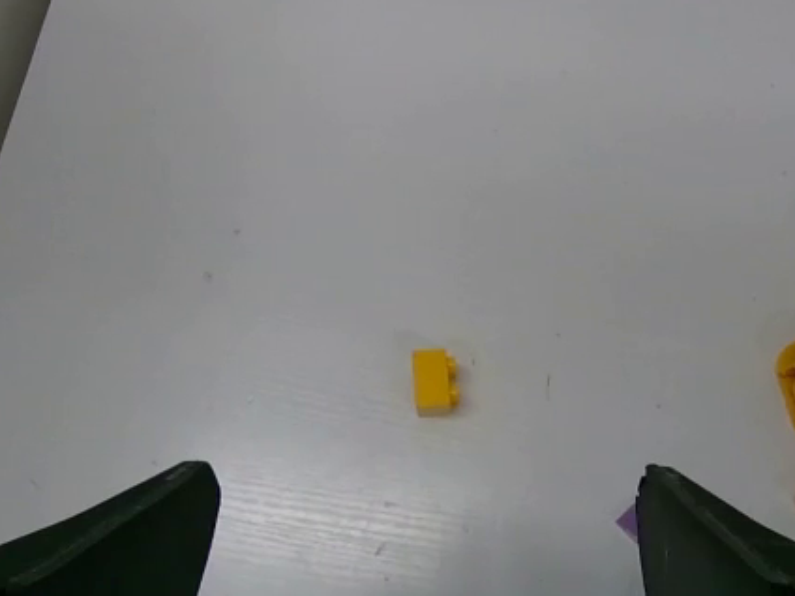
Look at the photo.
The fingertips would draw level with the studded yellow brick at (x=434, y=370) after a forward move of 18.6 centimetres.
